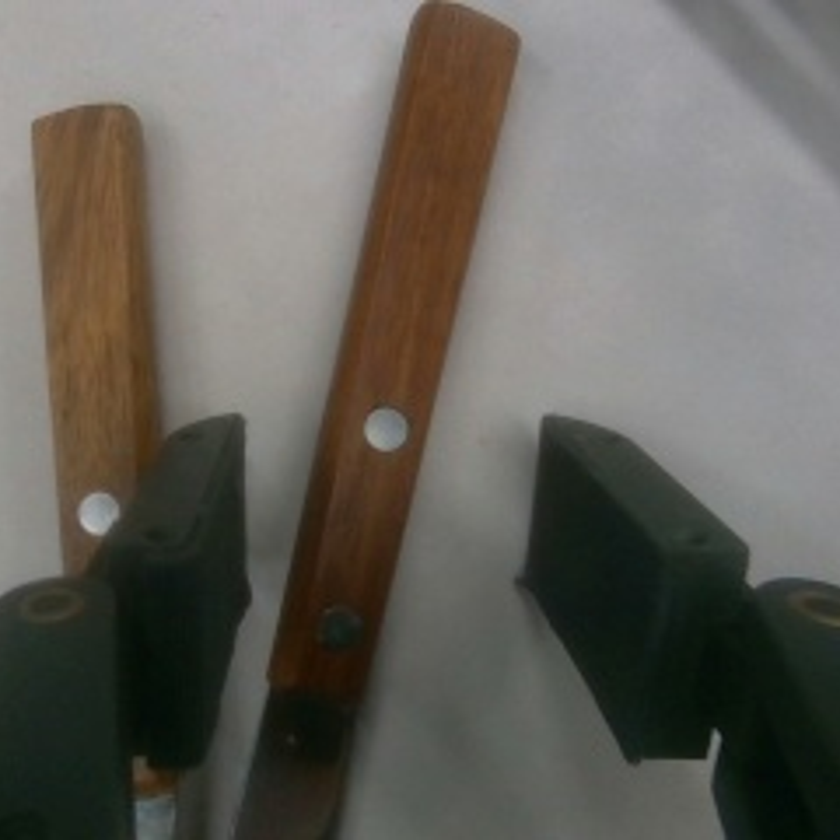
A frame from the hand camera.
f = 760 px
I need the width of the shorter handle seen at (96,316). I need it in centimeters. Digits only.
1.5

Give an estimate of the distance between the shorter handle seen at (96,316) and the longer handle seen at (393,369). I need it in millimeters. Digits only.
43

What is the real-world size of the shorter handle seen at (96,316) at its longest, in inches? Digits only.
2.3

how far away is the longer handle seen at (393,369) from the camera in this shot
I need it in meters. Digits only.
0.104

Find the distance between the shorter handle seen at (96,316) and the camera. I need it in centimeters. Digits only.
10.8

